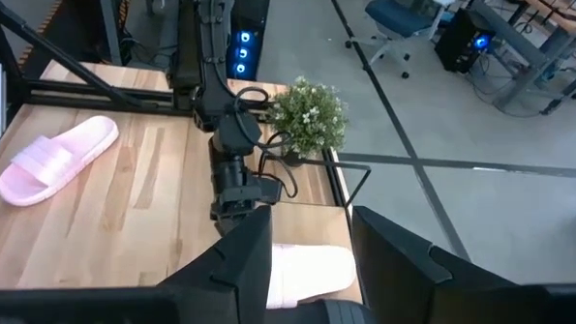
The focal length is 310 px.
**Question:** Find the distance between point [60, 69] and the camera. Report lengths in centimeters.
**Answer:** 81.9 centimeters

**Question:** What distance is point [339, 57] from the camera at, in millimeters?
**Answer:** 3078 millimeters

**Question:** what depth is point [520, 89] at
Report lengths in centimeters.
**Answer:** 300.0 centimeters

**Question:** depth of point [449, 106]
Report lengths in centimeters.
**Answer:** 295.6 centimeters

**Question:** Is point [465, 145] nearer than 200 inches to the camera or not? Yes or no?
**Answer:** yes

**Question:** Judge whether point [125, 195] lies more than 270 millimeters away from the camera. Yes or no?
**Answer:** yes

